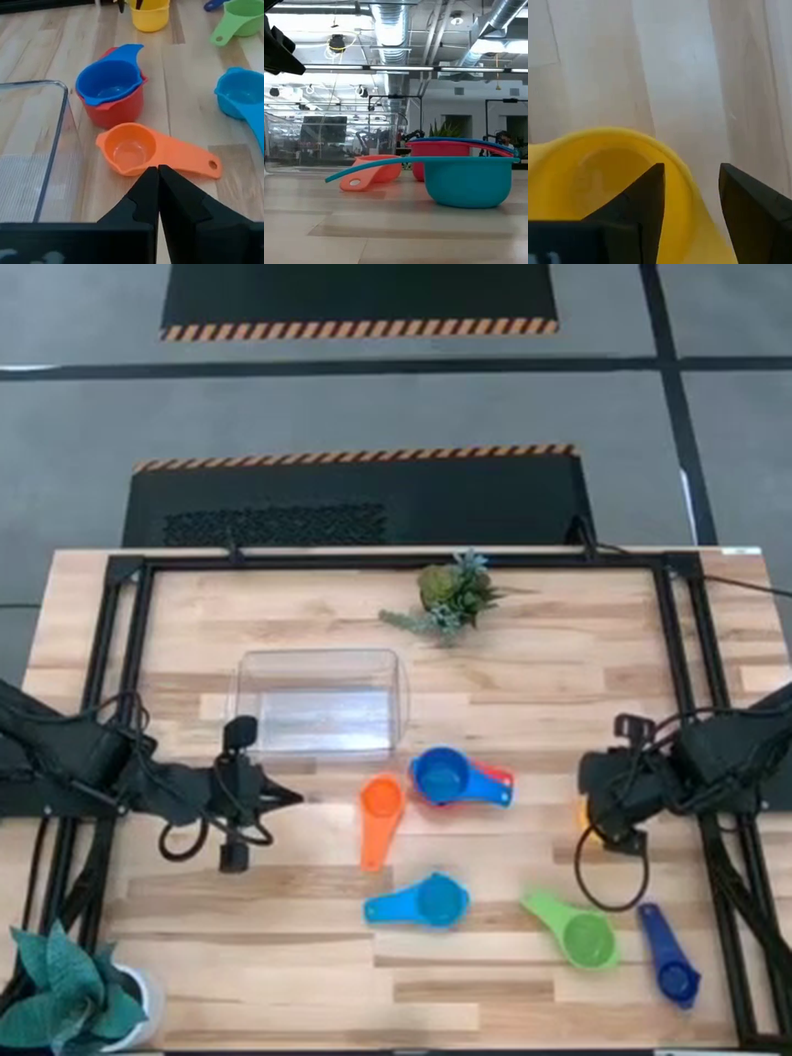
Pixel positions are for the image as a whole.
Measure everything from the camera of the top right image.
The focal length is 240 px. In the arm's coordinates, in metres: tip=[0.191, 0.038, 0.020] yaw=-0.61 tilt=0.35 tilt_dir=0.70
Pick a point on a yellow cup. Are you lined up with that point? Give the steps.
Yellow cup: pixel (598, 183)
Spot straight below the gripper: (684, 165)
Offset right in the picture ~ -0.048 m
Offset up in the picture ~ -0.007 m
Picture right, in the arm's axes = (cos(yaw), sin(yaw)) = (cos(-0.61), sin(-0.61)) = (0.820, -0.573)
Picture up, in the arm's axes = (-sin(yaw), cos(yaw)) = (0.573, 0.820)
Move = offset right * picture right + offset up * picture up = -0.048 * (0.820, -0.573) + (-0.007) * (0.573, 0.820) = (-0.043, 0.022) m
Goal = tip + move = (0.191, 0.038) + (-0.043, 0.022) = (0.148, 0.060) m
Distance to move = sqrt((-0.043)**2 + 0.022**2) = 0.048 m
Lined up (within 0.02 m)? 0.048 >= 0.02, so no
